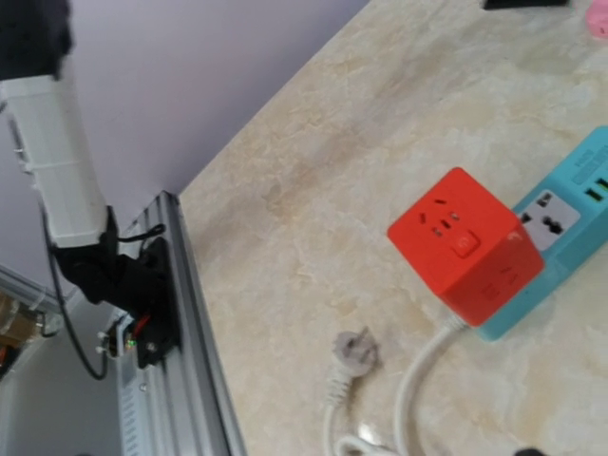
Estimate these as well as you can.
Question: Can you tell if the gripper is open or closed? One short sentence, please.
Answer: I can't tell, because its jaws aren't clearly in view.

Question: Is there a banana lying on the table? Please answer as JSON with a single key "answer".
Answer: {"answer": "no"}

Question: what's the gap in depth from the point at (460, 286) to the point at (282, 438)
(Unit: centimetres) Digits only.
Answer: 12.6

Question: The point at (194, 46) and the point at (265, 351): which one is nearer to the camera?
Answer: point at (265, 351)

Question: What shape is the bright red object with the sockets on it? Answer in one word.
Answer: Cube

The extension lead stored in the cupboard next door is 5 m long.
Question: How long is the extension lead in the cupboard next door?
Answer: 5 m long

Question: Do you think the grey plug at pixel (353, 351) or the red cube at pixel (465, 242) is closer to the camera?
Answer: red cube

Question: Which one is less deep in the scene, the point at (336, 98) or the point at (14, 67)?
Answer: point at (14, 67)

